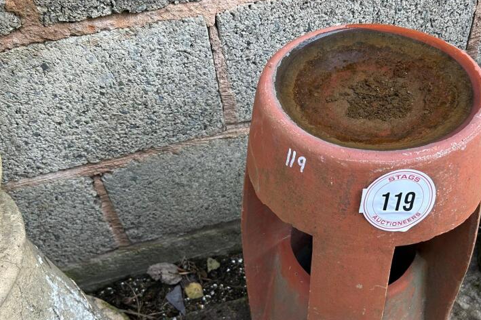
Please report the distance between the lens and the grey breeze block at [179, 189].
Options: 82 inches | 273 inches | 45 inches | 149 inches
=> 45 inches
How far is the grey breeze block at [179, 189] to the round auction sticker at [398, 200]?
Options: 22 inches | 12 inches
=> 22 inches
How far into the scene is the round auction sticker, counting from the camera?
Options: 27 inches | 8 inches | 15 inches
=> 27 inches
Less than 20 inches from the camera: is that where the surface at [461, 93] is?
Options: No | Yes
=> No
